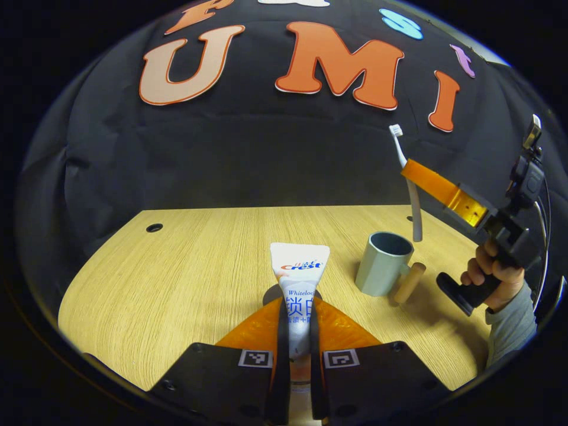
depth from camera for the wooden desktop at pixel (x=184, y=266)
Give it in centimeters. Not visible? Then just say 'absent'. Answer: 33.9 cm
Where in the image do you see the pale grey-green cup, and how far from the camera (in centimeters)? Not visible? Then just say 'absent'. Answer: (x=382, y=263), 24.0 cm
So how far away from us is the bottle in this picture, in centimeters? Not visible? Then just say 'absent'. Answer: absent
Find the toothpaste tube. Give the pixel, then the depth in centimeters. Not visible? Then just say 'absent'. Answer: (x=299, y=278), 13.0 cm
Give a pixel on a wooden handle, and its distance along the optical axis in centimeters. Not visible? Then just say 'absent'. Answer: (x=409, y=283), 21.4 cm
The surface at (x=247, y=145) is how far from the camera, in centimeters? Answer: 51.2 cm
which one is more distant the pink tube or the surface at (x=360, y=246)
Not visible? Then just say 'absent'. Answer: absent
